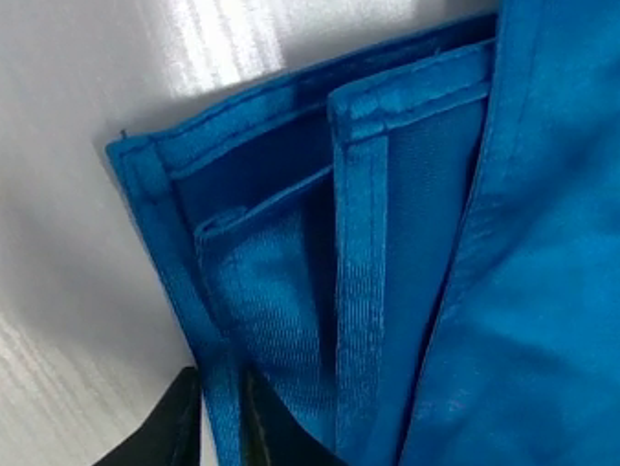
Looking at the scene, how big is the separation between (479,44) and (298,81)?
32 millimetres

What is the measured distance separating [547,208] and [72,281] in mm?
95

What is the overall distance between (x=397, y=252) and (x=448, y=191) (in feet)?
0.049

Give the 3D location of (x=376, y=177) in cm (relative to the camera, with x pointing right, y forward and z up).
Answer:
(1.2, 13.2, 1.0)

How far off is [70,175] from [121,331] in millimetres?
34

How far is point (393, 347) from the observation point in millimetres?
155

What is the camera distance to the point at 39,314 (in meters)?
0.132

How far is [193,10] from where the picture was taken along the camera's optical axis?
4.61 inches

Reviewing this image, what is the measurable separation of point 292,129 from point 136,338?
5.2 cm

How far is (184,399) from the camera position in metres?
0.123

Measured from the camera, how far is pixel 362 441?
0.165 meters

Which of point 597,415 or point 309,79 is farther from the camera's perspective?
point 597,415

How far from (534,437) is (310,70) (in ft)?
0.372

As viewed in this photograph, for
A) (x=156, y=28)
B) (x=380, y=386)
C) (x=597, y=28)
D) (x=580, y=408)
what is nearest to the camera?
(x=156, y=28)

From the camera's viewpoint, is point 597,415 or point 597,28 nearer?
point 597,28

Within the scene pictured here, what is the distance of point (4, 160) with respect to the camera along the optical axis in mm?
118

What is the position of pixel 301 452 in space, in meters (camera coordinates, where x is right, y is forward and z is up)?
(-0.001, 0.098, -0.030)

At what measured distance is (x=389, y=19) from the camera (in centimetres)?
12.8

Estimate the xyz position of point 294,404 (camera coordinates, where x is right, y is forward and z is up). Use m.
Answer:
(-0.004, 0.157, -0.038)

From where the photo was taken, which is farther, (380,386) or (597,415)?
(597,415)

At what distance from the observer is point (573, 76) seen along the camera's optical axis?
140 millimetres

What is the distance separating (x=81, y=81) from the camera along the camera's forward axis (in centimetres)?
11.6

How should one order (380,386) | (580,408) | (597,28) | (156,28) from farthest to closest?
(580,408) → (380,386) → (597,28) → (156,28)
